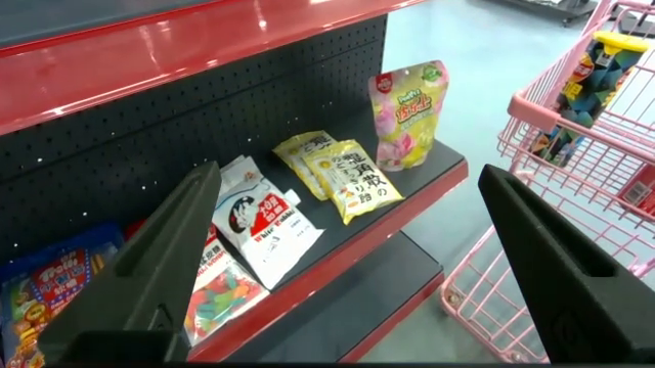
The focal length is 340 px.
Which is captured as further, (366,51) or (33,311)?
(366,51)

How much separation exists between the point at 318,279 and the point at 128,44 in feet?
1.458

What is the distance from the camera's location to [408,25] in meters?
2.721

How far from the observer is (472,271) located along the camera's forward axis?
1074 millimetres

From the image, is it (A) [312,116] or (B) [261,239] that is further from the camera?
(A) [312,116]

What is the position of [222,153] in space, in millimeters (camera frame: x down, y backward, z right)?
(-77, -674, -212)

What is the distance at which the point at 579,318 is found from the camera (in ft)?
0.262

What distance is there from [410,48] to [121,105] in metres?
2.378

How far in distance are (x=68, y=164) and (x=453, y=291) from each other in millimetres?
926

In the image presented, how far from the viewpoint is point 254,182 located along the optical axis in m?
0.612

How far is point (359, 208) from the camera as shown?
0.612m

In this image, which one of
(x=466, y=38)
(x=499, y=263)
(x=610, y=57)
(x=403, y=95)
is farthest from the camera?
(x=466, y=38)

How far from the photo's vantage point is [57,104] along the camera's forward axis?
191 millimetres

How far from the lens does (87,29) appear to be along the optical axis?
19.3 cm

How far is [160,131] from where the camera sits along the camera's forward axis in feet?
1.864

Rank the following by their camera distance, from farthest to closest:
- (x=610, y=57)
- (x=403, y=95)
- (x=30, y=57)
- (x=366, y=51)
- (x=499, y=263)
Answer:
(x=499, y=263) > (x=366, y=51) > (x=403, y=95) > (x=610, y=57) > (x=30, y=57)

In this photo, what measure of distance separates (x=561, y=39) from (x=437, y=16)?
38.16 inches

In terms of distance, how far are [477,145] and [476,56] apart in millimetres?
1002

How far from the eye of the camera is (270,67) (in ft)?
2.076

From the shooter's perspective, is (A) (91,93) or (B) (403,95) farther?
(B) (403,95)

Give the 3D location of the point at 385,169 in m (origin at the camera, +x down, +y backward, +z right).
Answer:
(-0.047, -0.700, 0.121)

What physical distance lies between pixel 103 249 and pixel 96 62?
0.443m

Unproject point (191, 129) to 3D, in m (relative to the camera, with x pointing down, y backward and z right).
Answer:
(-0.113, -0.602, -0.245)
